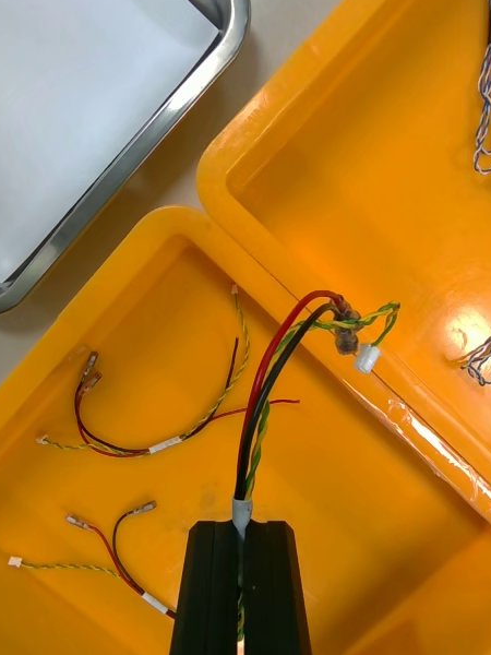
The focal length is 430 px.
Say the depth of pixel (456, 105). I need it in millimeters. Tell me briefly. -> It's 271mm away.
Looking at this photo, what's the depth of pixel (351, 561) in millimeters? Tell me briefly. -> Roughly 326mm from the viewpoint.
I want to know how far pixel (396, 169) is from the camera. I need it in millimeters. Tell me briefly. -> It's 278mm away.
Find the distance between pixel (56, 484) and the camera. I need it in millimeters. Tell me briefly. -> The depth is 310mm.
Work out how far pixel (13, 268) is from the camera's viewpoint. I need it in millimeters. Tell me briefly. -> The camera is 283mm from pixel (13, 268).
